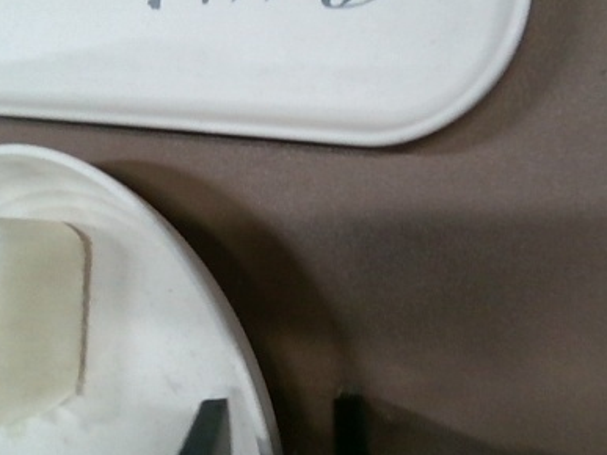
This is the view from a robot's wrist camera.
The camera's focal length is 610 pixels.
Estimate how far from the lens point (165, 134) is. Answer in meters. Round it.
About 0.19 m.
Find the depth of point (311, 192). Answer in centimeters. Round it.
About 17 cm.
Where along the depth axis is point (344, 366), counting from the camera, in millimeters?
About 162 mm.
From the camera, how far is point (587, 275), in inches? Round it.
About 5 in.
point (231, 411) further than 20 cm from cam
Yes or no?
No.
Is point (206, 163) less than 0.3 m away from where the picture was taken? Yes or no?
Yes.
